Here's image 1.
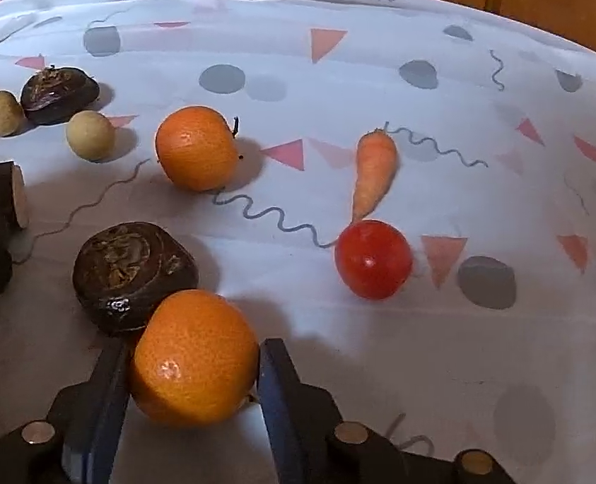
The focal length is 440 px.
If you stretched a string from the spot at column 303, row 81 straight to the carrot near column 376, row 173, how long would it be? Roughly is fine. 105 mm
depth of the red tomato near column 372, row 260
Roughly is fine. Roughly 155 mm.
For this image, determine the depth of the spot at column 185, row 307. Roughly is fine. 112 mm, roughly.
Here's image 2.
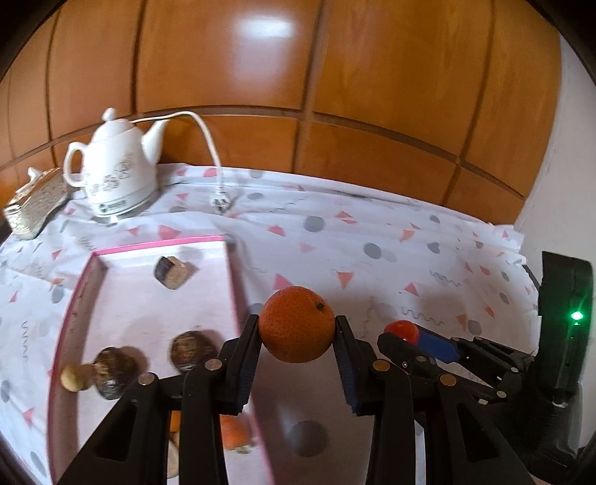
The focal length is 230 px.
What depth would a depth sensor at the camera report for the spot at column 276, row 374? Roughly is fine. Depth: 168 mm.
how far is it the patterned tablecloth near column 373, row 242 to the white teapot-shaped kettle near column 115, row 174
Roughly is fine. Roughly 429 mm in a straight line.
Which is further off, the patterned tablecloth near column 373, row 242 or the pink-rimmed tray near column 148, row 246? Looks like the patterned tablecloth.
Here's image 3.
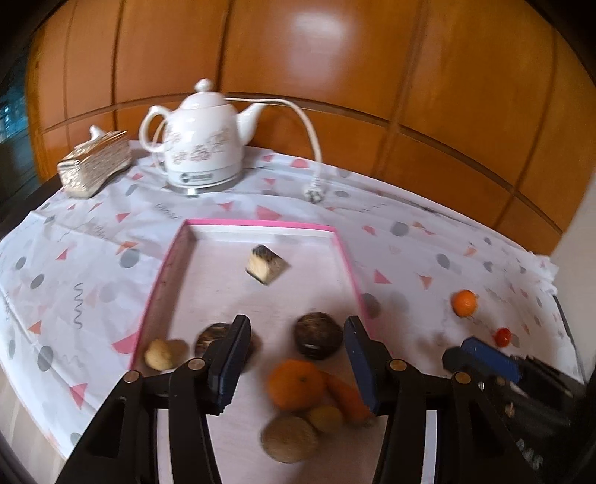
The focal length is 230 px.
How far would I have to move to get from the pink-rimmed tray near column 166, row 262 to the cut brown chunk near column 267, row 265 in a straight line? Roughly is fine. Best guess: 101 mm.
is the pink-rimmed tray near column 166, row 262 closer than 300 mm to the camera yes
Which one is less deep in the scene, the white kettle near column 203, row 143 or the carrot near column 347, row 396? The carrot is nearer the lens.
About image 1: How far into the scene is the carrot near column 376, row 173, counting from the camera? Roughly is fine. I'd estimate 206 mm.
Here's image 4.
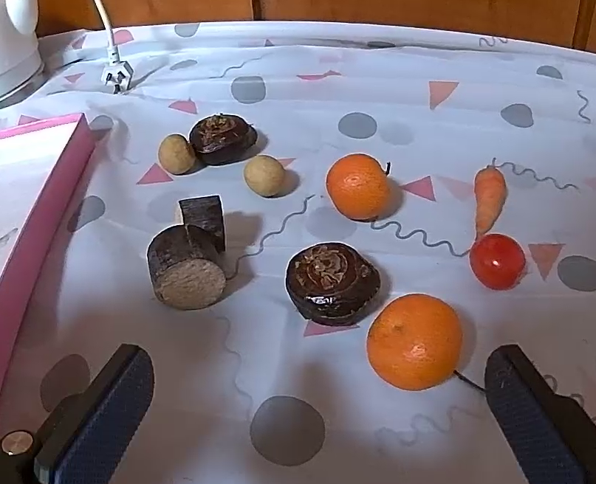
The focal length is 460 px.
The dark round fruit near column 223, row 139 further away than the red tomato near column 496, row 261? yes
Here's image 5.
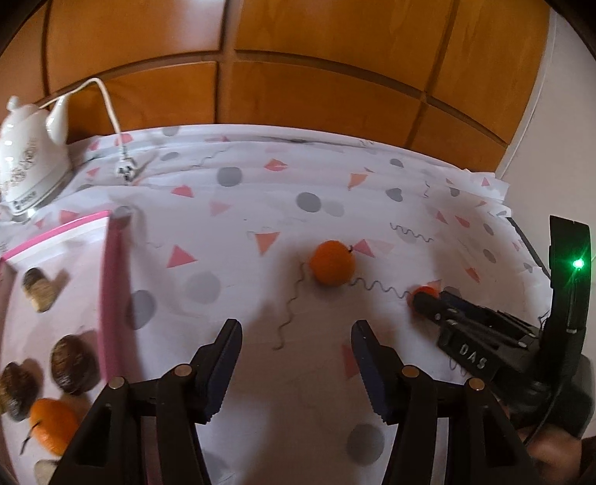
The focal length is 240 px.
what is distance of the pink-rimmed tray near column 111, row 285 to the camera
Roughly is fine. Estimated at 135 mm.
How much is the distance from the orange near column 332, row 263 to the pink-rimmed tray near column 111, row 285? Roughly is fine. That's roughly 175 mm.
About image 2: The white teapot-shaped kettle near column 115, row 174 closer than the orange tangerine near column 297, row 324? no
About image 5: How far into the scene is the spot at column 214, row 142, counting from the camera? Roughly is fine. Close to 341 mm.
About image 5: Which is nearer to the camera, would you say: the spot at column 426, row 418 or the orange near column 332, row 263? The spot at column 426, row 418, I think.
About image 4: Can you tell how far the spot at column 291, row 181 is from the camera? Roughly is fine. Approximately 300 mm.
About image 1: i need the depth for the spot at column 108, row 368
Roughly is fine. 95 mm from the camera.
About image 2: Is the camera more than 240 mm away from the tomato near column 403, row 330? no
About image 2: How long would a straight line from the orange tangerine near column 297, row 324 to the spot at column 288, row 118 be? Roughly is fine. I'd say 407 mm.
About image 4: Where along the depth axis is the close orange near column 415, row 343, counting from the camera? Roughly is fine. Approximately 170 mm.
